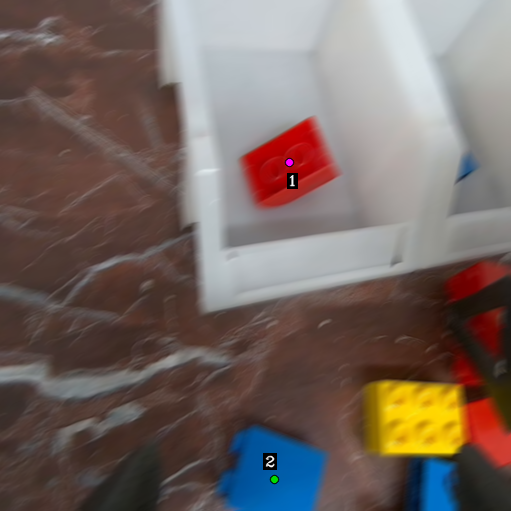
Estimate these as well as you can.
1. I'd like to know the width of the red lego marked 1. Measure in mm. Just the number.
48
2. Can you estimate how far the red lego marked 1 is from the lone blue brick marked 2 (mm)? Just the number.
151
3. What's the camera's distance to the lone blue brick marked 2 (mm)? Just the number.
184
